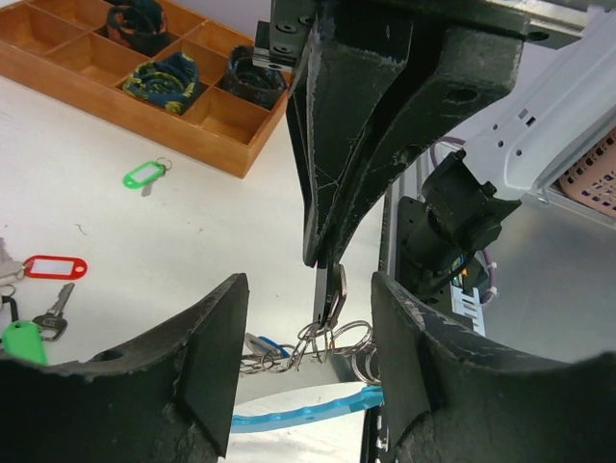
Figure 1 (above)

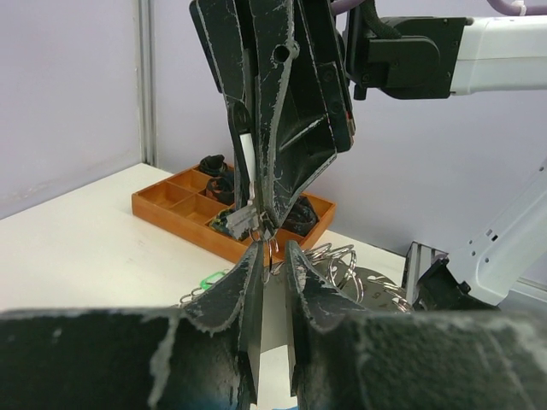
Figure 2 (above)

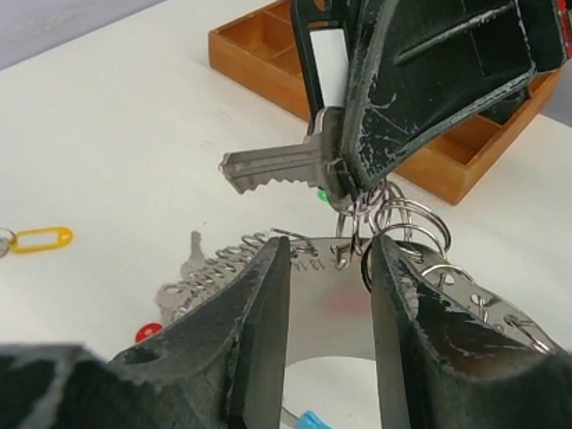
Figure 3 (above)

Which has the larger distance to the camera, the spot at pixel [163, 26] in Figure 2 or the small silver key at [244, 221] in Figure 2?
That would be the spot at pixel [163, 26] in Figure 2.

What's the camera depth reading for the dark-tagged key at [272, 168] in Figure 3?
Around 0.114 m.

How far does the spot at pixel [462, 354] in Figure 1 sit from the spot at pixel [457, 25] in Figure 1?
It comes to 0.072 m.

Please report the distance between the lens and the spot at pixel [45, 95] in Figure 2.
0.634 m from the camera.

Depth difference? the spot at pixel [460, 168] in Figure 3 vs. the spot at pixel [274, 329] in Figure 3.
About 0.385 m.

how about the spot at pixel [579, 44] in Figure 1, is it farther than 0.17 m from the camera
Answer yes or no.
Yes

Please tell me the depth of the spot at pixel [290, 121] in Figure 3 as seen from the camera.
Roughly 0.603 m from the viewpoint.

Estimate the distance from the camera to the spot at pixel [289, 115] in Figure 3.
Roughly 0.611 m.

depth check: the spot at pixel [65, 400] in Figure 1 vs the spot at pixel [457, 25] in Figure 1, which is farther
The spot at pixel [457, 25] in Figure 1 is more distant.

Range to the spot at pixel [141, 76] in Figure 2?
It's 0.824 m away.

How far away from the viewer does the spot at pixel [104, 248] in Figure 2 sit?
It's about 0.581 m away.

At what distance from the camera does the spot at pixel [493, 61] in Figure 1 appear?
About 0.087 m from the camera.

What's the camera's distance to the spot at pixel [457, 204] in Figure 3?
About 0.526 m from the camera.

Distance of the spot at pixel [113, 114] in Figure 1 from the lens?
Maybe 0.444 m.

